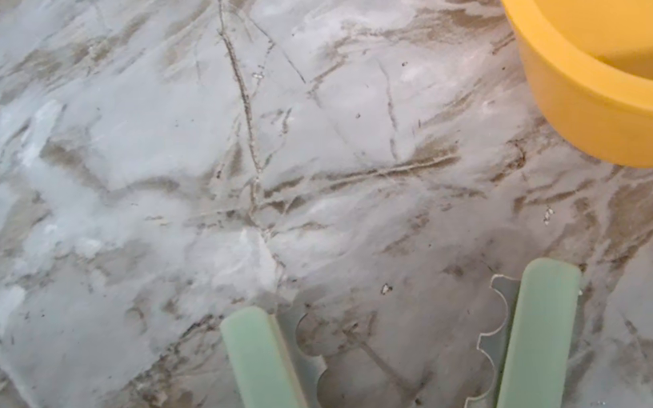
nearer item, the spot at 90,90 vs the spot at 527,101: spot at 527,101
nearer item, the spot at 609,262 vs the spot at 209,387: spot at 609,262
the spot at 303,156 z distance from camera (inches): 8.8
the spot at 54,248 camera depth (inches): 9.7
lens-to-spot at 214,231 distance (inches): 8.9
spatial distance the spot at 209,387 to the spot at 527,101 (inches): 6.1
